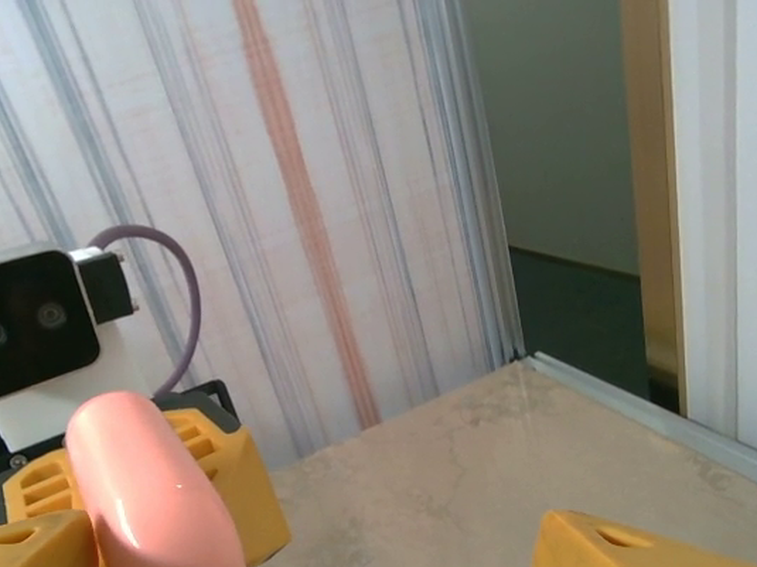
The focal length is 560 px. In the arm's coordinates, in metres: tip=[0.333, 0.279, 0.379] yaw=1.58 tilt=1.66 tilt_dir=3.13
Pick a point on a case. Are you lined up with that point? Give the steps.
Case: at (166, 538)
Going straight down, the gripper lands: below the picture
Error right in the picture ≈ -0.021 m
Error up in the picture ≈ -0.006 m, ignoring height (the point only appears above the landing spot because of the viewpoint)
Picture right, in the arm's axes = (cos(yaw), sin(yaw)) = (cos(1.58), sin(1.58)) = (-0.009, 1.000)
Picture up, in the arm's axes = (-sin(yaw), cos(yaw)) = (-1.000, -0.009)
Move = error right · picture right + error up · picture up = -0.021 · (-0.009, 1.000) + (-0.006) · (-1.000, -0.009) = (0.006, -0.021) m
Goal = tip + move = (0.333, 0.279) + (0.006, -0.021) = (0.339, 0.258) m
Distance to move = √(0.006² + (-0.021)²) = 0.022 m
Lined up (within 0.02 m)? 0.022 ≥ 0.02, so no
